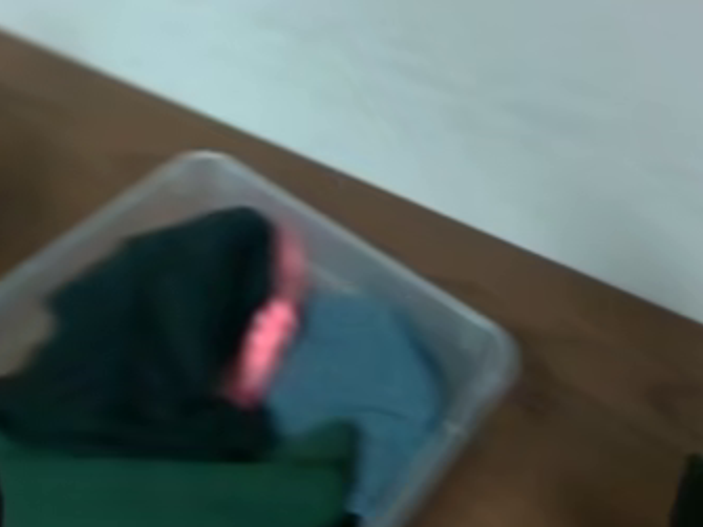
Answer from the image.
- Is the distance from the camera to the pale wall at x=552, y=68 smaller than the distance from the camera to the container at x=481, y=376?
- No
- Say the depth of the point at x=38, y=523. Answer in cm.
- Approx. 31.9 centimeters
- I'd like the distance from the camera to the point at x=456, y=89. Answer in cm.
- Approx. 55.9 centimeters
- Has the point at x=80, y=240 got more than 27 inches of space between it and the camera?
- No
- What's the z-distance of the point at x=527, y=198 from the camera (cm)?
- Approx. 60.0 centimeters
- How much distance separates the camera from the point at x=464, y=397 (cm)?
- Approx. 39.9 centimeters
